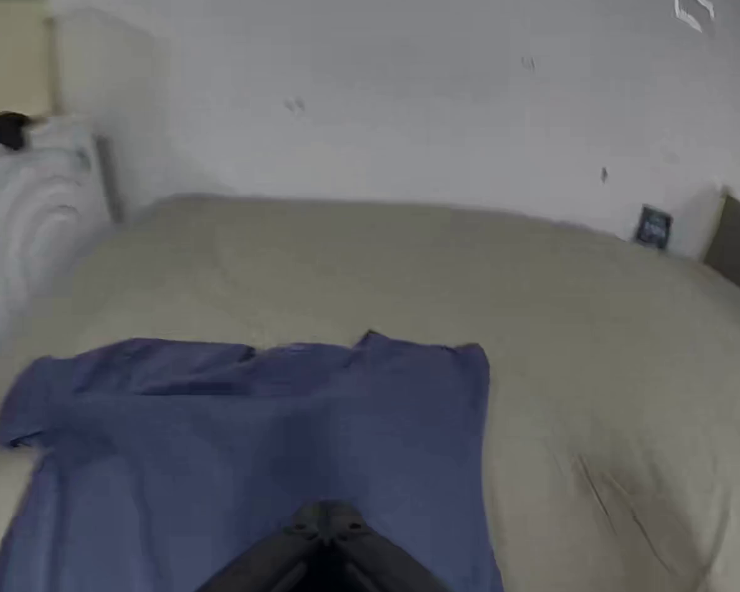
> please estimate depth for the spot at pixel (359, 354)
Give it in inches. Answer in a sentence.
In this image, the depth of the spot at pixel (359, 354) is roughly 16.0 in.
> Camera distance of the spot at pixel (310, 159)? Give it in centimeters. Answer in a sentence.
In camera coordinates, the spot at pixel (310, 159) has a depth of 100.1 cm.
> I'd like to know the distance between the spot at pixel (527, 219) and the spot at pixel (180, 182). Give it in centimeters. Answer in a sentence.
Measured in 3D, the distance from the spot at pixel (527, 219) to the spot at pixel (180, 182) is 107.5 cm.
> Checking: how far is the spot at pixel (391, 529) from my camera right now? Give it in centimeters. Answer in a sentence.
The spot at pixel (391, 529) is at a depth of 23.9 cm.
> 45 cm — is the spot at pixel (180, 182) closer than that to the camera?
No.
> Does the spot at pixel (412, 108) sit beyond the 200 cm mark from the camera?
No.
